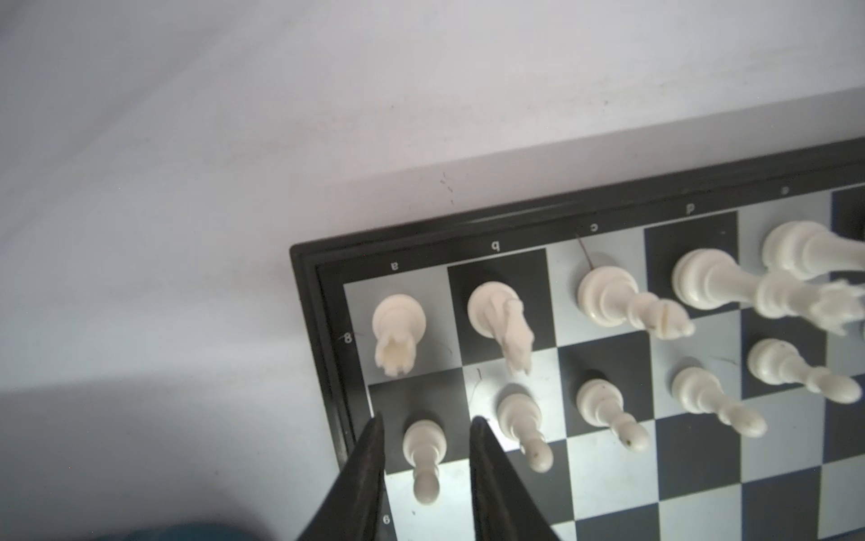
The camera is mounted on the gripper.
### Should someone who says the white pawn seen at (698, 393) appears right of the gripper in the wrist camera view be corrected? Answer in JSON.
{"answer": "no"}

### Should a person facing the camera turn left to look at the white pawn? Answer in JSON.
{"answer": "yes"}

